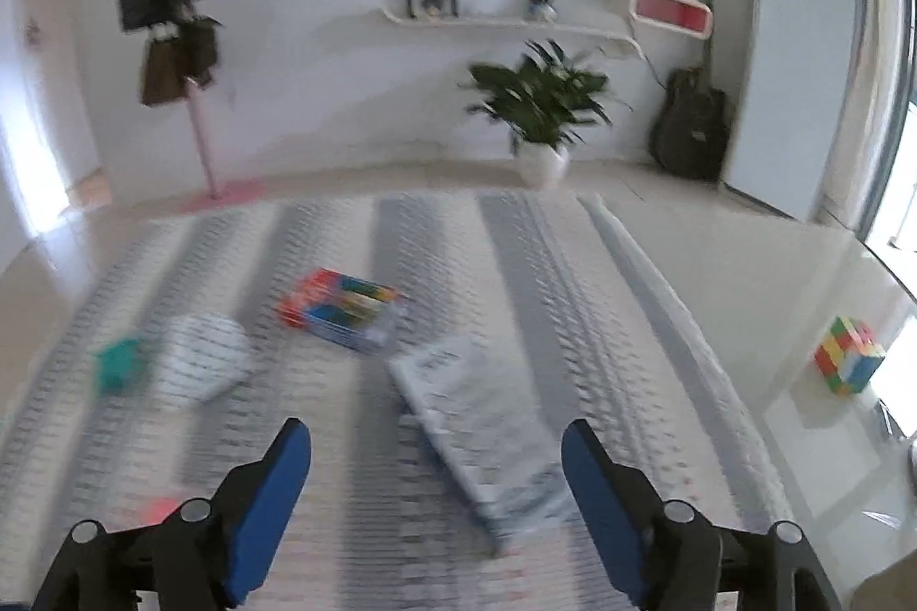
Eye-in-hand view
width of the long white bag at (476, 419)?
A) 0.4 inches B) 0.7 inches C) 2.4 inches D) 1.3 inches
C

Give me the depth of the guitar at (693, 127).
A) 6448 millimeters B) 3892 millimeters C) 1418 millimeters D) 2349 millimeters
C

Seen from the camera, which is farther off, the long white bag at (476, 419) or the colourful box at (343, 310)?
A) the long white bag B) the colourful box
B

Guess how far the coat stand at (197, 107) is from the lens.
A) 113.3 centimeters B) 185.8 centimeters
A

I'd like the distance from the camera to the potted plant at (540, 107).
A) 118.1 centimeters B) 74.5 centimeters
A

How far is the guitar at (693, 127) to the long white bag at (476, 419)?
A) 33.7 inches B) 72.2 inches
B

